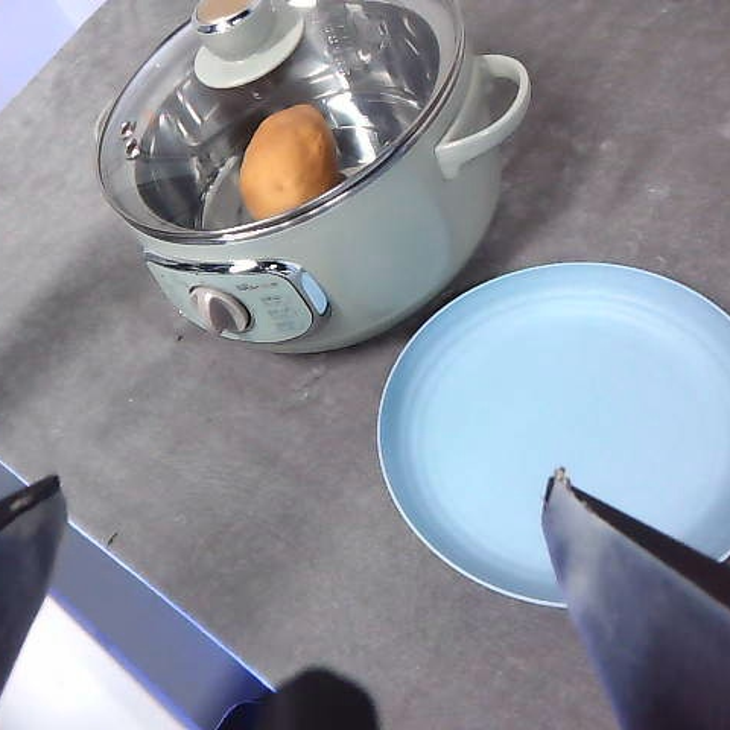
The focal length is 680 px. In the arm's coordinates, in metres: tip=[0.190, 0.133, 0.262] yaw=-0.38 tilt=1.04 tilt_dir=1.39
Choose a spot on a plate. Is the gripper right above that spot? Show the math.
Plate: at (584, 417)
Spot straight below the gripper: (473, 717)
Error right in the picture ≈ 0.084 m
Error up in the picture ≈ 0.143 m
Picture right, in the arm's axes = (cos(yaw), sin(yaw)) = (cos(-0.38), sin(-0.38)) = (0.929, -0.371)
Picture up, in the arm's axes = (-sin(yaw), cos(yaw)) = (0.371, 0.929)
Move = error right × picture right + error up × picture up = 0.084 × (0.929, -0.371) + 0.143 × (0.371, 0.929) = (0.131, 0.102) m
Target = tip + move = (0.190, 0.133) + (0.131, 0.102) = (0.321, 0.235) m
Distance to move = √(0.131² + 0.102²) = 0.166 m
Lined up (within 0.02 m)? 0.166 ≥ 0.02, so no
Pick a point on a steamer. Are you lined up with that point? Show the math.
Steamer: at (326, 245)
Spot straight below the gripper: (473, 717)
Error right in the picture ≈ -0.033 m
Error up in the picture ≈ 0.212 m
Picture right, in the arm's axes = (cos(yaw), sin(yaw)) = (cos(-0.38), sin(-0.38)) = (0.929, -0.371)
Picture up, in the arm's axes = (-sin(yaw), cos(yaw)) = (0.371, 0.929)
Move = error right × picture right + error up × picture up = -0.033 × (0.929, -0.371) + 0.212 × (0.371, 0.929) = (0.048, 0.209) m
Target = tip + move = (0.190, 0.133) + (0.048, 0.209) = (0.238, 0.342) m
Distance to move = √(0.048² + 0.209²) = 0.214 m
Lined up (within 0.02 m)? 0.214 ≥ 0.02, so no
